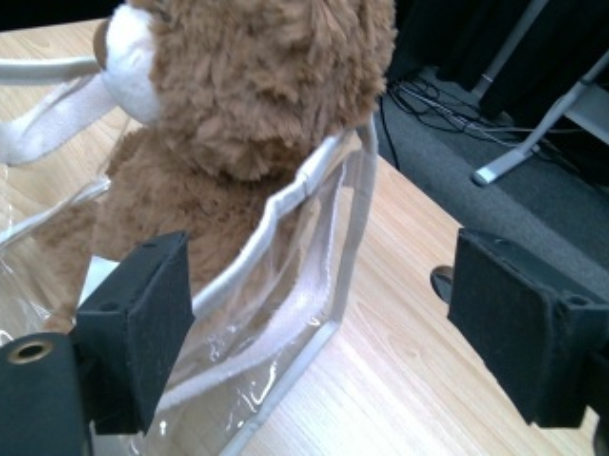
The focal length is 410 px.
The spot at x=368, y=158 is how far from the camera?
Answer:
About 22.2 cm.
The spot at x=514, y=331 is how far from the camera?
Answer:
About 7.8 cm.
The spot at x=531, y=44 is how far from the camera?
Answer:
About 177.8 cm.
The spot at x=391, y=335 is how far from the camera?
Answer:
About 36.2 cm.
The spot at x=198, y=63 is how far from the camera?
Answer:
About 15.1 cm.
